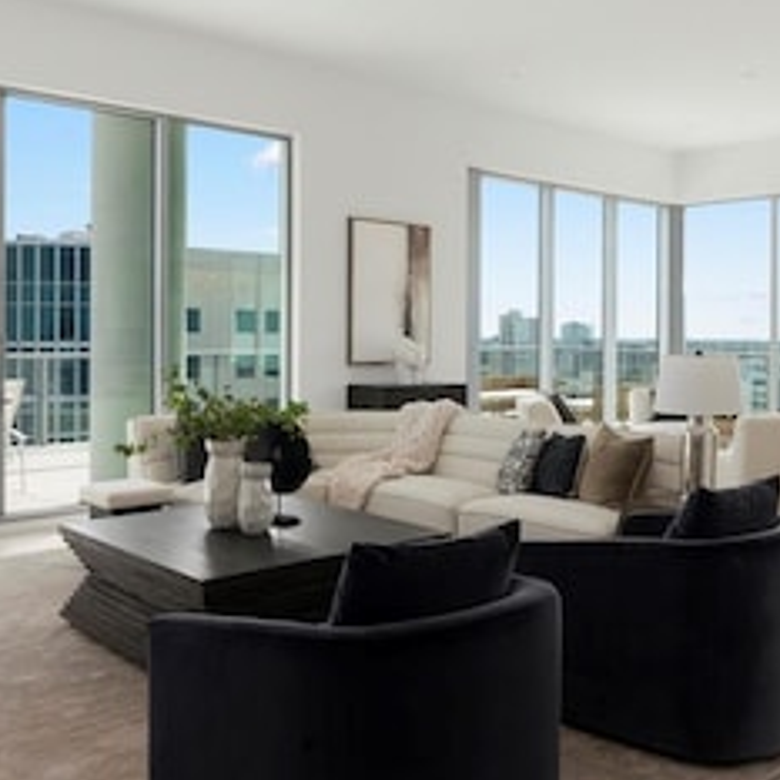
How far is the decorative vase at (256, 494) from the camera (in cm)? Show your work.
Opposite edges: (256, 461), (256, 535)
Real size ≈ 29.2 cm
Size in the image = 535 - 461 = 74 px
Focal length ≈ 1000 px
Depth = focal length × real size / size in the image = 1000 × 29.2 / 74 = 394.6 cm
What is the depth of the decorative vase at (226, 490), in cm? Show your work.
Opposite edges: (226, 440), (219, 531)
Real size ≈ 37.0 cm
Size in the image = √((226 - 219)² + (531 - 440)²) = 91 px
Depth = focal length × real size / size in the image = 1000 × 37.0 / 91 = 406.6 cm
